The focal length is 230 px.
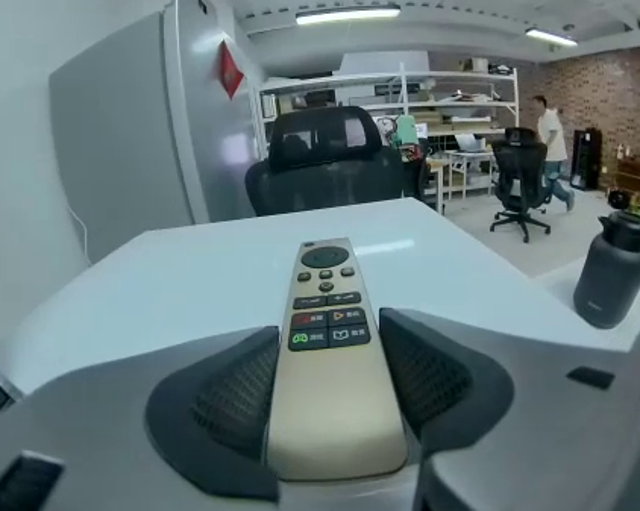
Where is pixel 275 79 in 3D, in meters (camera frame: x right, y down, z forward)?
(-0.725, -2.659, 2.799)

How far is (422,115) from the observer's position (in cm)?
260.9

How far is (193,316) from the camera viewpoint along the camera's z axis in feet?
0.495

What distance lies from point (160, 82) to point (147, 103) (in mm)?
58

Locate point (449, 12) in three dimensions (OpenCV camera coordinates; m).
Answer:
(1.921, -3.396, 1.825)

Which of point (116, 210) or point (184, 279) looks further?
point (116, 210)

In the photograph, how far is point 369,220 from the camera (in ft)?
0.861

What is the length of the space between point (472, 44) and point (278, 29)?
310.6cm

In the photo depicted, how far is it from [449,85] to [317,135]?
361.9cm

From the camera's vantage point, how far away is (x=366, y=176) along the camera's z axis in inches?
26.95

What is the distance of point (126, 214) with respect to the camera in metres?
0.508

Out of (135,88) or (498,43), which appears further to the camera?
(498,43)

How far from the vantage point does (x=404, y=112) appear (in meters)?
2.581

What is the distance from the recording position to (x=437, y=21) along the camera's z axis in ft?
6.548

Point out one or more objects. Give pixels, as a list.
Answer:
- remote control (326, 284)

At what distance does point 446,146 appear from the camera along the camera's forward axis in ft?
9.318

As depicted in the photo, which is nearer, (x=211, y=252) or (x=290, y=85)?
(x=211, y=252)

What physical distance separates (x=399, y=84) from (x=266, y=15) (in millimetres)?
2125
